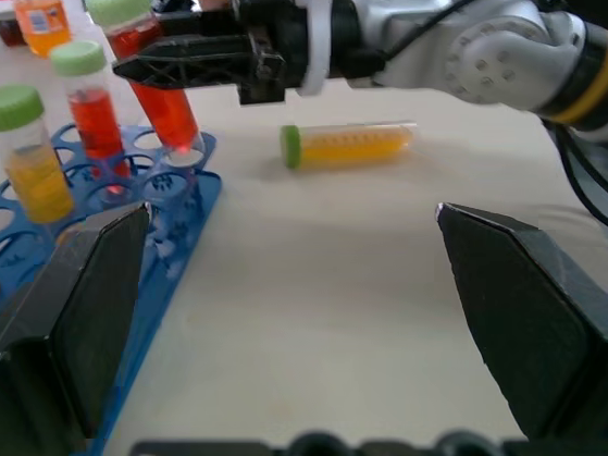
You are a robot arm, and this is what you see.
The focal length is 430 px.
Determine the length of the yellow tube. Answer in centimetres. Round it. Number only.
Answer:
11
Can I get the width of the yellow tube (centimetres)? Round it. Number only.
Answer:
4
